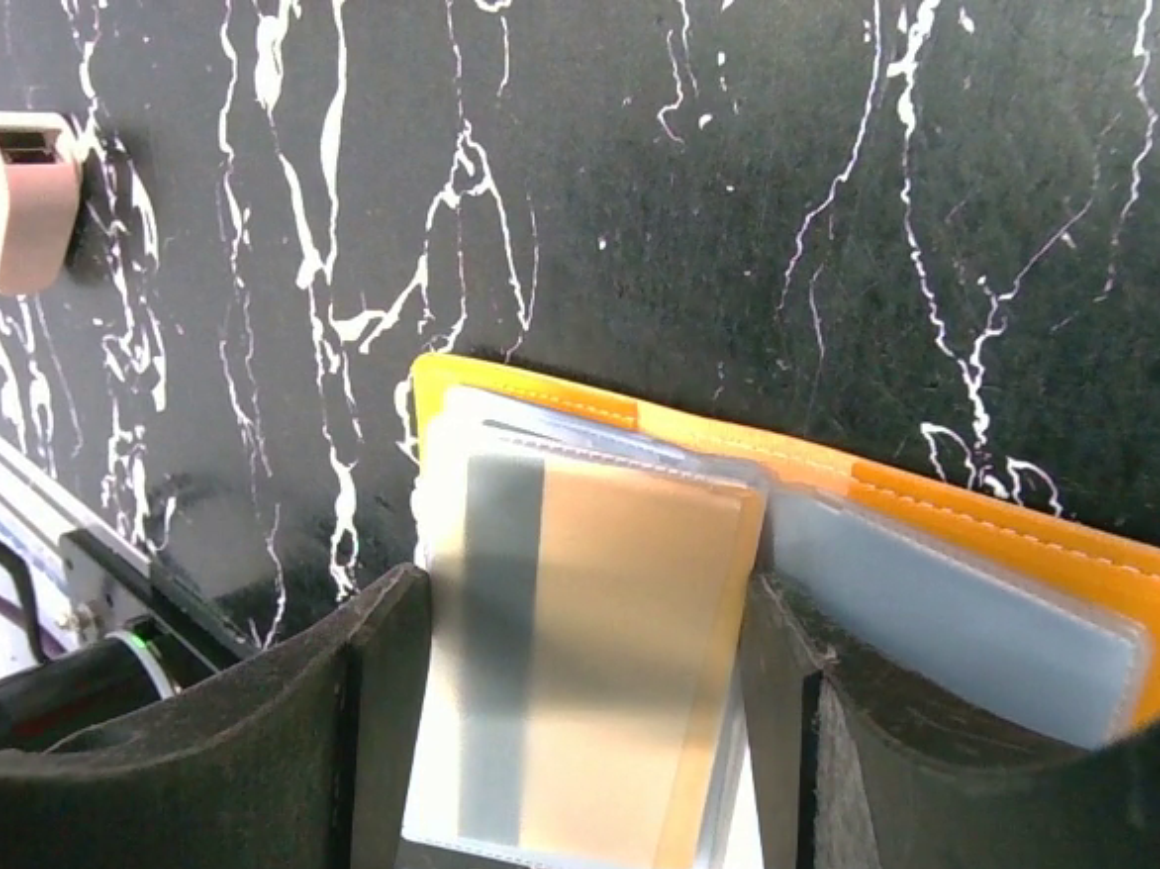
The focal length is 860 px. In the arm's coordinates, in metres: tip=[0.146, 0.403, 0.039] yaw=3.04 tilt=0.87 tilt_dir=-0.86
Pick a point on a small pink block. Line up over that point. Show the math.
Small pink block: at (12, 189)
Going straight down, the gripper lands at: (585, 585)
Offset right in the picture ≈ -0.234 m
Offset up in the picture ≈ 0.068 m
Picture right, in the arm's axes = (cos(yaw), sin(yaw)) = (cos(3.04), sin(3.04)) = (-0.995, 0.101)
Picture up, in the arm's axes = (-sin(yaw), cos(yaw)) = (-0.101, -0.995)
Move = offset right × picture right + offset up × picture up = -0.234 × (-0.995, 0.101) + 0.068 × (-0.101, -0.995) = (0.226, -0.091) m
New position = tip + move = (0.146, 0.403) + (0.226, -0.091) = (0.372, 0.312) m
Distance to move = √(0.226² + (-0.091)²) = 0.244 m
Lined up before moving (within 0.02 m)? 0.244 ≥ 0.02, so no
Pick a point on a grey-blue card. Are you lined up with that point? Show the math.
Grey-blue card: at (959, 614)
Going straight down, the gripper lands at: (585, 585)
Offset right in the picture ≈ 0.059 m
Offset up in the picture ≈ 0.008 m, after correcting for the viewing angle (in raw pixels, the point is below the landing spot)
Picture right, in the arm's axes = (cos(yaw), sin(yaw)) = (cos(3.04), sin(3.04)) = (-0.995, 0.101)
Picture up, in the arm's axes = (-sin(yaw), cos(yaw)) = (-0.101, -0.995)
Move = offset right × picture right + offset up × picture up = 0.059 × (-0.995, 0.101) + 0.008 × (-0.101, -0.995) = (-0.060, -0.002) m
New position = tip + move = (0.146, 0.403) + (-0.060, -0.002) = (0.086, 0.401) m
Distance to move = √((-0.060)² + (-0.002)²) = 0.060 m
Lined up (within 0.02 m)? 0.060 ≥ 0.02, so no
